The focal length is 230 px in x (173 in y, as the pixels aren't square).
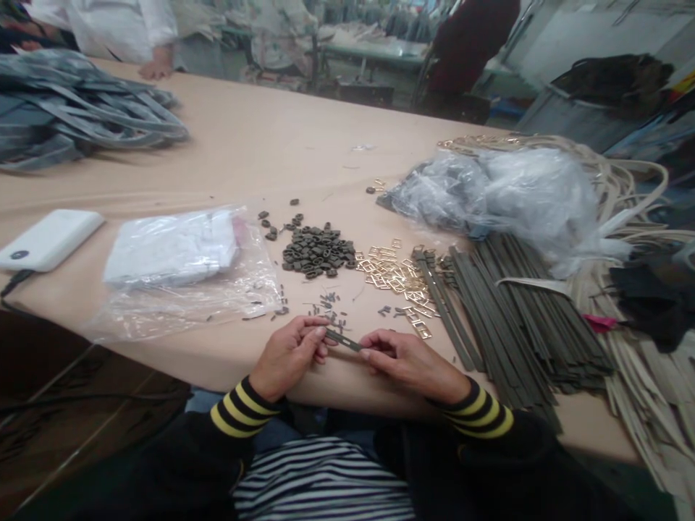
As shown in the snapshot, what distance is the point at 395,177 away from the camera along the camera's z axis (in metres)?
0.619

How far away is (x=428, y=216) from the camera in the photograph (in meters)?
0.465

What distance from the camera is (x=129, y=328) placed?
270 mm

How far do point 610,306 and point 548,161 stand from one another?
0.307m

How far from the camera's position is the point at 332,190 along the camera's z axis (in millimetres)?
547

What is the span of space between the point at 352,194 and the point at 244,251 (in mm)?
310

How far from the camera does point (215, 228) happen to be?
1.189ft

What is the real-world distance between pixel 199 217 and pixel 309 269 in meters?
0.217

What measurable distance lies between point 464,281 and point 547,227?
205mm

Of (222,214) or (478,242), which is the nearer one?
(222,214)

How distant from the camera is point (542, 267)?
409 millimetres

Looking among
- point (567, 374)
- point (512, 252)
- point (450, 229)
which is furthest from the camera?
point (450, 229)

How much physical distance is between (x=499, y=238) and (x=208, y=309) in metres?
0.538

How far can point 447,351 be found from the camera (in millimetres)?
327

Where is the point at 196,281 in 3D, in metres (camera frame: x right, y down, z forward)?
(-0.229, 0.042, 0.335)

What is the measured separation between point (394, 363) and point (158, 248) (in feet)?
1.224

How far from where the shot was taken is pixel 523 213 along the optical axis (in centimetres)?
44.0

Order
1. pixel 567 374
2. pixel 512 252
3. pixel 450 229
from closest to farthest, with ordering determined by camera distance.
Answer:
pixel 567 374 < pixel 512 252 < pixel 450 229

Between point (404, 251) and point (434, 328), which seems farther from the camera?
point (404, 251)

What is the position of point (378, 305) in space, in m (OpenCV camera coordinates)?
(0.047, 0.093, 0.356)

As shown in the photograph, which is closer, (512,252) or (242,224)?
(242,224)

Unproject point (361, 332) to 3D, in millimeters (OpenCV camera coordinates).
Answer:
(20, 135, 324)

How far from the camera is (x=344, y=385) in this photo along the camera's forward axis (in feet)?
0.913
